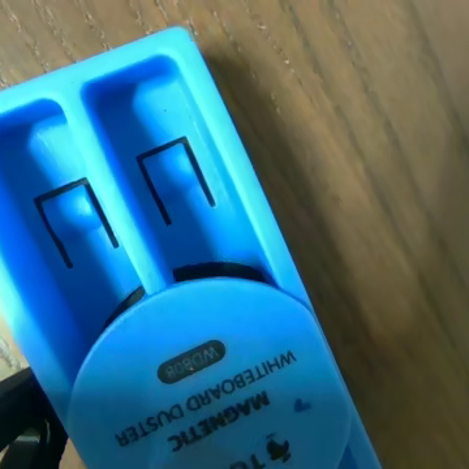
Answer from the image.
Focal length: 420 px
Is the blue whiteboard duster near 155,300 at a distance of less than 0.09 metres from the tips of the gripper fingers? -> Yes.
